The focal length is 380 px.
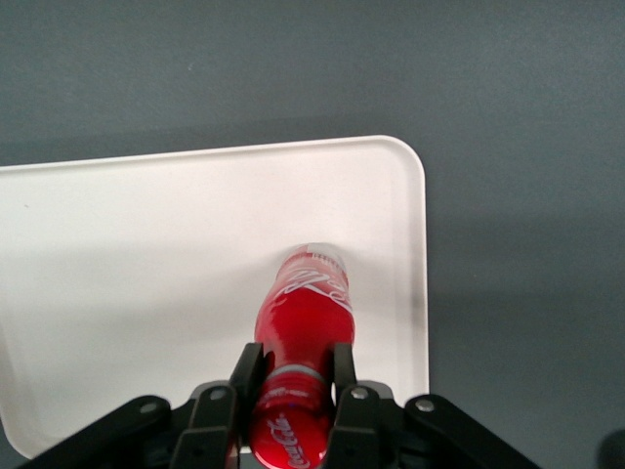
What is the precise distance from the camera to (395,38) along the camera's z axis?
0.28 metres

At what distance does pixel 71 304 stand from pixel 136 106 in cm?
17.6

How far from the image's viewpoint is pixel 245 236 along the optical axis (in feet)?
1.01

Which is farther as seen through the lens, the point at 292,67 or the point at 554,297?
the point at 554,297

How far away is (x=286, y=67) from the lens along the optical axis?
0.927ft

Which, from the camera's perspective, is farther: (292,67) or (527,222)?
(527,222)

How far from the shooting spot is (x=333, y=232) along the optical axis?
305 mm

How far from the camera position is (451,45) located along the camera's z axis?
0.28 metres

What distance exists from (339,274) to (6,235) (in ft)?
0.92

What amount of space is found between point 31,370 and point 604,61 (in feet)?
1.76

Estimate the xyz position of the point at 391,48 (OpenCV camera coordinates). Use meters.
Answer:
(0.055, -0.139, 0.279)

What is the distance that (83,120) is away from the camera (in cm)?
29.1

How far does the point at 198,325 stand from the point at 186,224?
3.49 inches

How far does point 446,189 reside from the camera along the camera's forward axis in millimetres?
300

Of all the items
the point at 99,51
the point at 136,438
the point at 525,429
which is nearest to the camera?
the point at 136,438

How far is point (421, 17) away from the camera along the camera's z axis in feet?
0.90

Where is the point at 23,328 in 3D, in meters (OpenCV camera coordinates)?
(-0.255, 0.082, 0.325)

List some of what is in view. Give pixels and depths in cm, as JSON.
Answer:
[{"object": "pale tray", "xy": [147, 245], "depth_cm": 30.9}, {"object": "red bottle", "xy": [301, 313], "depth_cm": 17.3}]
